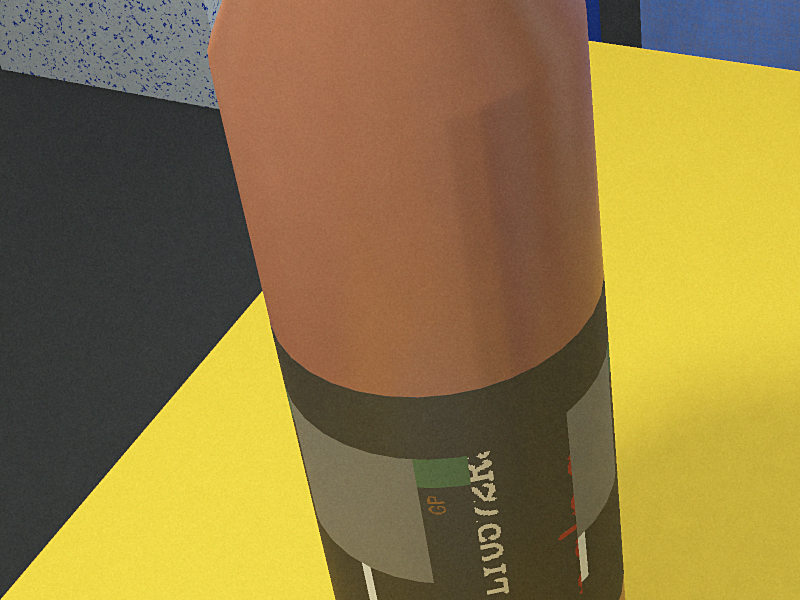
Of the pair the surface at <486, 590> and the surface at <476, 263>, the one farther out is the surface at <486, 590>.
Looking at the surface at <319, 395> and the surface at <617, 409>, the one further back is the surface at <617, 409>.
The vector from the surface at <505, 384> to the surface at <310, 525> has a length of 0.202 m.
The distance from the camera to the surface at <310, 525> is 0.577 m.
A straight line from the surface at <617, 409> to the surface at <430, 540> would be 0.193 m long.
